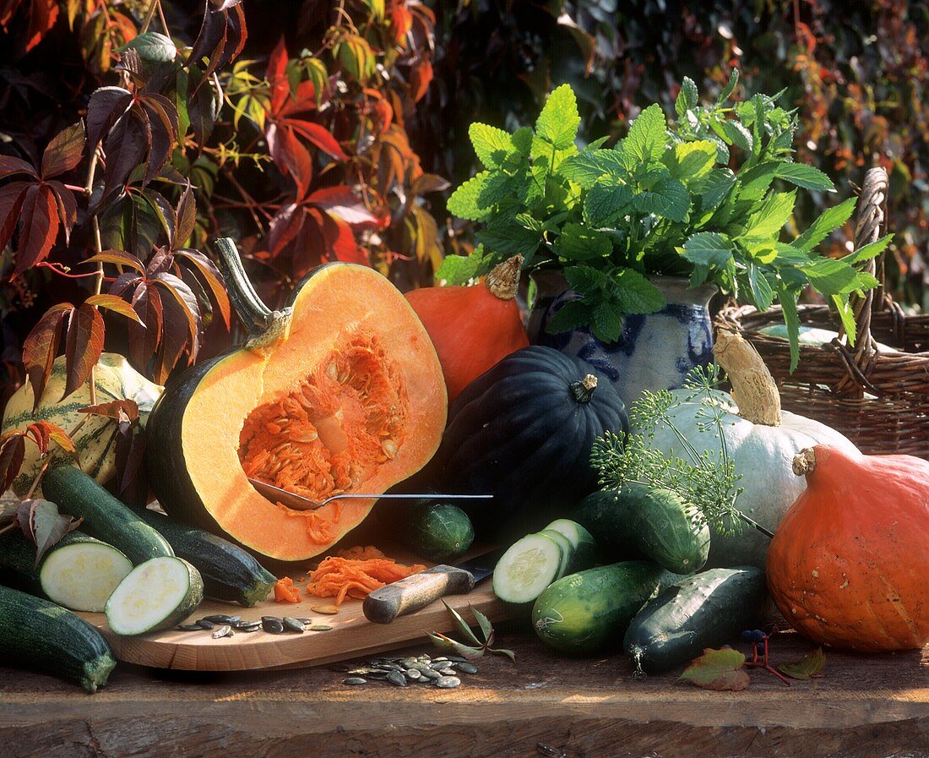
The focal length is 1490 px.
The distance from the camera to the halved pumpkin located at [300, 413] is 122.7 cm.
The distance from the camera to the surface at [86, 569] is 109.5 cm.
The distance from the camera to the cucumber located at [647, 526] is 110.5 cm.
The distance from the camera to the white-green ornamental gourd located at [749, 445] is 123.4 cm.
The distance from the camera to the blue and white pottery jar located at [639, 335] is 136.9 cm.
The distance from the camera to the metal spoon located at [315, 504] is 120.4 cm.
